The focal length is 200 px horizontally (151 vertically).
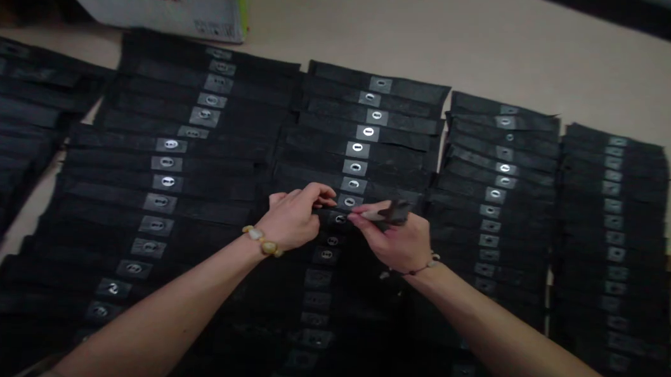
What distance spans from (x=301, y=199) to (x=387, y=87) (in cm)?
33.2

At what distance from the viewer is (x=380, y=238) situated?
24.5 cm

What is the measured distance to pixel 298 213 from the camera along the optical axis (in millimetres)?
236

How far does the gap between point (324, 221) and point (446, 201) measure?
0.732 feet

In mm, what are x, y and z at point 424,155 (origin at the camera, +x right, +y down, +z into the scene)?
(156, -75, 394)

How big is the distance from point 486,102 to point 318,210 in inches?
17.69

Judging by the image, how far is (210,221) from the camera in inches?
10.34

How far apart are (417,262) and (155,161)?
1.276 feet

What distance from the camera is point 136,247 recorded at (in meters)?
0.226

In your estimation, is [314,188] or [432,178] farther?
[432,178]

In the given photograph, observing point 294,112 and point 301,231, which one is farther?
point 294,112

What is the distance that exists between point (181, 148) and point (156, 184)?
0.260 feet

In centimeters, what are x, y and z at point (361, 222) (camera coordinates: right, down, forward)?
(3.2, 6.0, 26.2)

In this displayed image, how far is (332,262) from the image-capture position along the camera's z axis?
0.972ft

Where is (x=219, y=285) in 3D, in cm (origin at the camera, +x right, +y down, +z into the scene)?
(-11.9, 13.4, 18.2)

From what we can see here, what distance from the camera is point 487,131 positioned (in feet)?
1.476

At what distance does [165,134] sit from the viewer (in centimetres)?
27.7

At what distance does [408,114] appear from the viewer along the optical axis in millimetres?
408

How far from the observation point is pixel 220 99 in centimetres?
31.3

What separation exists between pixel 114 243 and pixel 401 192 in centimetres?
43.8

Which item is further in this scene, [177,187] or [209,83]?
[209,83]

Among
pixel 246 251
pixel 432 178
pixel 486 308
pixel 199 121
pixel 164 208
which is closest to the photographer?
pixel 246 251

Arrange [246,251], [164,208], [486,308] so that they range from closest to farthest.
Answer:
[246,251] < [486,308] < [164,208]
